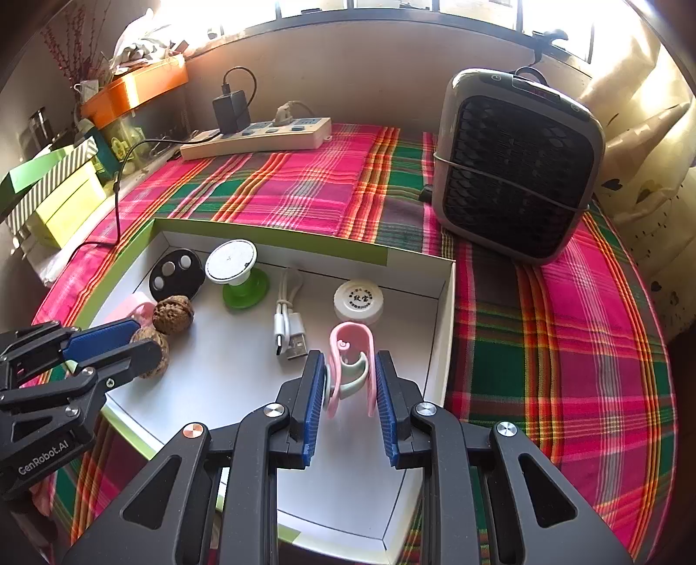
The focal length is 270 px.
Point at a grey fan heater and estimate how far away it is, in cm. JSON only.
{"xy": [518, 170], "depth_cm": 13.0}
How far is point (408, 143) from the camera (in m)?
0.326
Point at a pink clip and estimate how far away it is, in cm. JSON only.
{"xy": [353, 348], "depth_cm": 13.0}
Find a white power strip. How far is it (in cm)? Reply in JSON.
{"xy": [257, 137], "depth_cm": 31.5}
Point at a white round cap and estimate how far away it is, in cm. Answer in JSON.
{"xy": [359, 300], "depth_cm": 14.2}
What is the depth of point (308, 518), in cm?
9.1
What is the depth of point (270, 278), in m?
0.179
